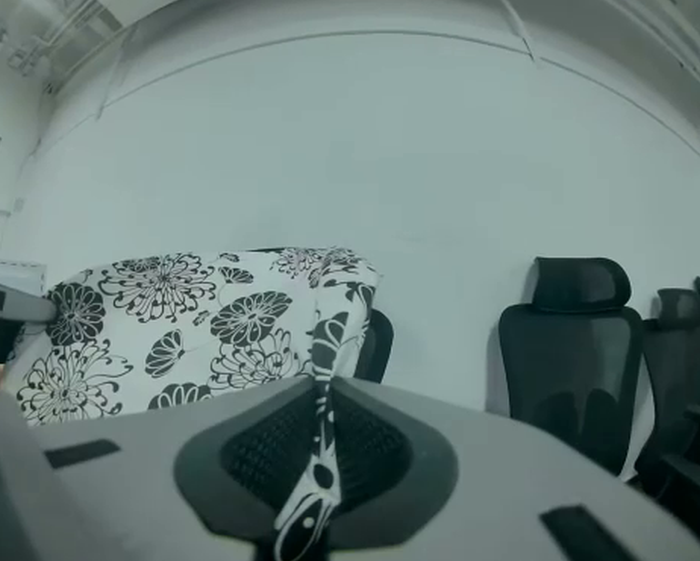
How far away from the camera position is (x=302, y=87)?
239mm

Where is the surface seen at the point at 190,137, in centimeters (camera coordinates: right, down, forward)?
(-22.9, -20.8, 25.1)

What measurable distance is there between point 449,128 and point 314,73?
0.190 m

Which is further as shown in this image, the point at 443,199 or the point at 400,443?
the point at 443,199

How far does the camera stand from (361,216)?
9.12 inches

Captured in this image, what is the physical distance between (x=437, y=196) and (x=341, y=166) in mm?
107

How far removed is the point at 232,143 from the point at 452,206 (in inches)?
10.88

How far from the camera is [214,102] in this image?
247mm

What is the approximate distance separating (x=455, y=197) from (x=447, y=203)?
11mm

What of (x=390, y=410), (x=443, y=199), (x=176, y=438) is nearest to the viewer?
(x=176, y=438)

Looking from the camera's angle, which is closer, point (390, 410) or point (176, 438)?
point (176, 438)

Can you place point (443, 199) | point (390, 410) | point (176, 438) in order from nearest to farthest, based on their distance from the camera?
point (176, 438) < point (390, 410) < point (443, 199)

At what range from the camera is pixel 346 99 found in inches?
9.21

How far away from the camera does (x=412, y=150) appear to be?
228 mm

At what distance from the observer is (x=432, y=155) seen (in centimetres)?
22.6

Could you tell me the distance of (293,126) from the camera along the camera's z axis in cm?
23.8

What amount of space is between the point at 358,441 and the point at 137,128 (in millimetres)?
531

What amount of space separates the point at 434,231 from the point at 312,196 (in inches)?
5.23

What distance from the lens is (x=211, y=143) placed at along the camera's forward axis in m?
0.246

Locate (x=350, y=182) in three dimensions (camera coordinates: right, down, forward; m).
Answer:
(0.002, -0.105, 0.234)

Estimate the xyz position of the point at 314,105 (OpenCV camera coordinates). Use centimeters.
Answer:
(-4.0, -21.6, 23.7)

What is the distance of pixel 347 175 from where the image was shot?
234 mm

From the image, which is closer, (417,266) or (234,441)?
(234,441)
